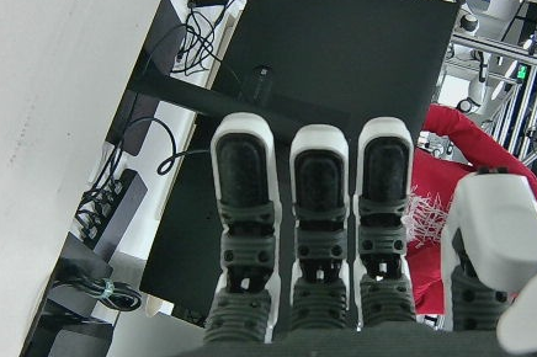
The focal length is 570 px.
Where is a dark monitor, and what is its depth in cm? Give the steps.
Location: (324, 49)
Opposite edges: (237, 24), (436, 82)
Apparent size = √((436 - 237)² + (82 - 24)²) = 207 px
Real size ≈ 31.8 cm
Distance from the camera = focal length · real size / apparent size = 570 · 31.8 / 207 = 87.6 cm
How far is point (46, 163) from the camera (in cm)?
57.5
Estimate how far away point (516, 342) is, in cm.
10.6
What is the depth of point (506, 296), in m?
0.192
